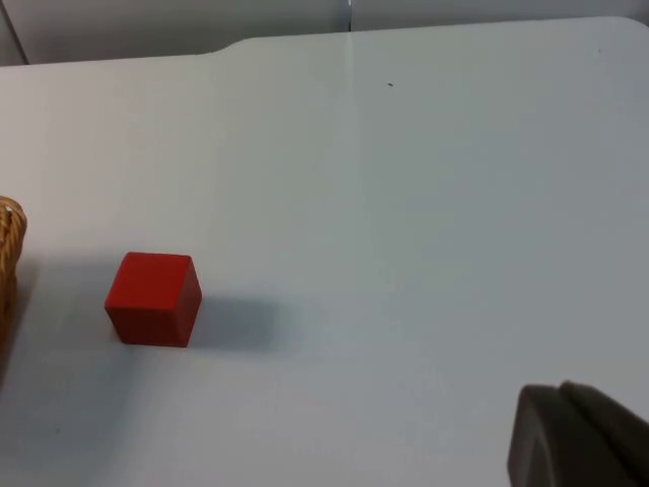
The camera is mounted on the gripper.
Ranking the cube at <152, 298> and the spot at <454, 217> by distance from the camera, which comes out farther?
the spot at <454, 217>
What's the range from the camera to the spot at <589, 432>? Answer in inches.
about 3.9 in
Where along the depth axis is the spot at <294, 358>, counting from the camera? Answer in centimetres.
about 44.9 cm
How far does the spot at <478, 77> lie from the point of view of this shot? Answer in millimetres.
about 676 mm
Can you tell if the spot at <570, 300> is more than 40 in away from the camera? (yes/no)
no
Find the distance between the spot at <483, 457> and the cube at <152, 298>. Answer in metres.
about 0.243 m
